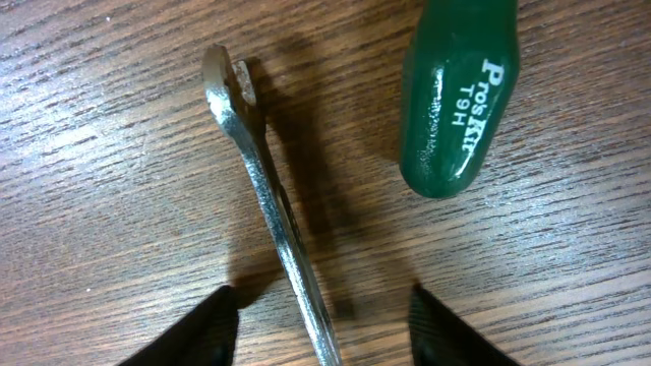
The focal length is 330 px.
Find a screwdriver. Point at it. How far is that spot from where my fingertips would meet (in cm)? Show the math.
Where the fingertips would meet: at (321, 303), depth ≈ 9.5 cm
Screwdriver: at (462, 59), depth ≈ 5.6 cm
Ahead = object depth - fingertip depth = 5.6 - 9.5 = -3.9 cm
Right of the fingertips ≈ 2.4 cm
Down from the fingertips ≈ -5.6 cm
Straight-line distance = sqrt(ahead^2 + right^2 + down^2) = sqrt((-3.9)^2 + 2.4^2 + (-5.6)^2) = 7.2 cm
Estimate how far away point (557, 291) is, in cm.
9.4
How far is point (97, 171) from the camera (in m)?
0.085
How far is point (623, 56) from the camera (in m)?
0.071
